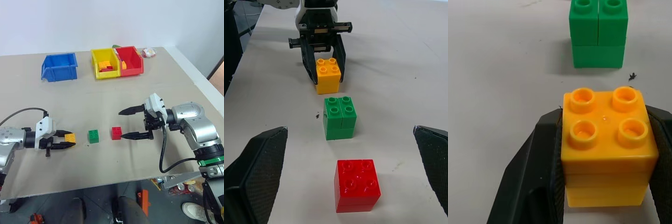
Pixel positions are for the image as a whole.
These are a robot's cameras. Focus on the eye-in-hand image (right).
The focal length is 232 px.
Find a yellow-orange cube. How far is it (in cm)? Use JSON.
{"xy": [606, 146], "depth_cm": 7.4}
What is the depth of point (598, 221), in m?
0.095
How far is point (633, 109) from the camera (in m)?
0.084
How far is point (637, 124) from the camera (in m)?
0.076
